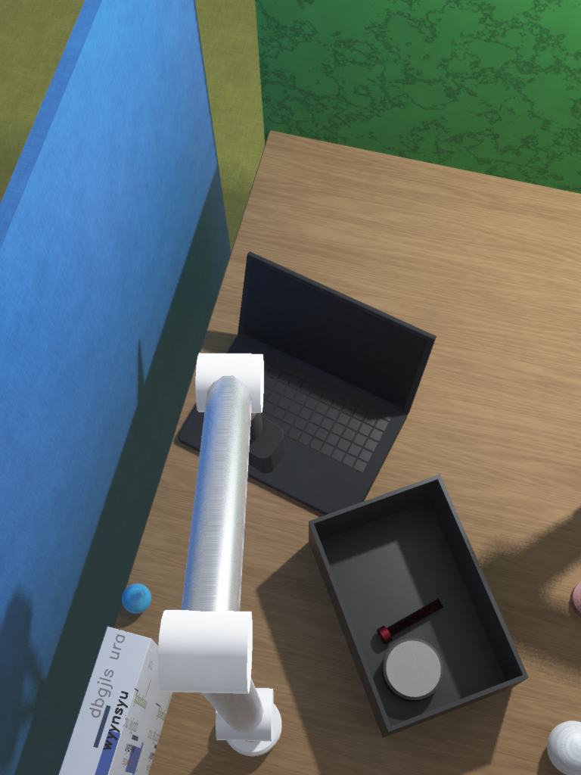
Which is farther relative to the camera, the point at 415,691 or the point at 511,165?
the point at 511,165

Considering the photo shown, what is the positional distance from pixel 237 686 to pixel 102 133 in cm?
81.4

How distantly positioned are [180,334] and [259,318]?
44.5 centimetres

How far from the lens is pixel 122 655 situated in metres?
1.236

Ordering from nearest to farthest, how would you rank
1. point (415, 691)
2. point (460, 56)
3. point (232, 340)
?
point (415, 691), point (460, 56), point (232, 340)

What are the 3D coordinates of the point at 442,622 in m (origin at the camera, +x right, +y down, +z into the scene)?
(0.222, 0.343, 1.530)

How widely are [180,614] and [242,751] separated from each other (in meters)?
0.705

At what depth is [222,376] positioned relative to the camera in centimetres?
108.5

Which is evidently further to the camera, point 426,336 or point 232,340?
point 232,340

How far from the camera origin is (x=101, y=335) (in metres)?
1.550

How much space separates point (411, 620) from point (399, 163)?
796 millimetres

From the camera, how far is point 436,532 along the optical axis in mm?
1580

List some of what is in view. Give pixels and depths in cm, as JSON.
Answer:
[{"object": "bolt", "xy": [408, 621], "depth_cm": 151.2}, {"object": "can", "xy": [412, 670], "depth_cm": 147.1}]

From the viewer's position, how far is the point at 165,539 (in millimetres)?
1587

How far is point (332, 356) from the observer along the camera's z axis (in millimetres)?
1626

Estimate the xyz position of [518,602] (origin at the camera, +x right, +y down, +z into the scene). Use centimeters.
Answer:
(33.6, 31.6, 154.2)

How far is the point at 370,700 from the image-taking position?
1.465m

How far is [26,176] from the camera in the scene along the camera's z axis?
3.796 ft
